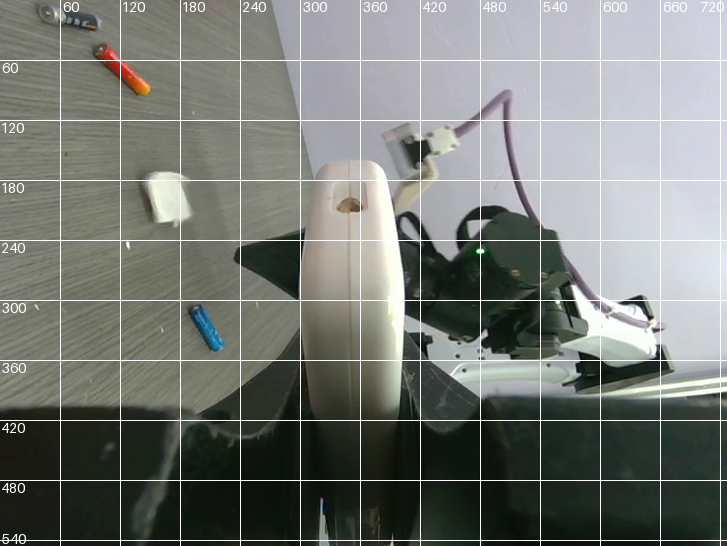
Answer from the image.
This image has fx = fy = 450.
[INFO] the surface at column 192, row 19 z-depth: 43.5 centimeters
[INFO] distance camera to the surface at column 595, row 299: 43.1 centimeters
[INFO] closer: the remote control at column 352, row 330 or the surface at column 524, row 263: the remote control at column 352, row 330
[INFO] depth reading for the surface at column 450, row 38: 72.7 centimeters
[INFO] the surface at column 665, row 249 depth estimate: 75.8 centimeters
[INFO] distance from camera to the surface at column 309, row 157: 79.9 centimeters
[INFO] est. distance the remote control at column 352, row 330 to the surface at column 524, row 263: 24.3 centimeters
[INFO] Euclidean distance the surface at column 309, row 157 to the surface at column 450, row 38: 30.7 centimeters
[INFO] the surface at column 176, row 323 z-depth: 32.5 centimeters
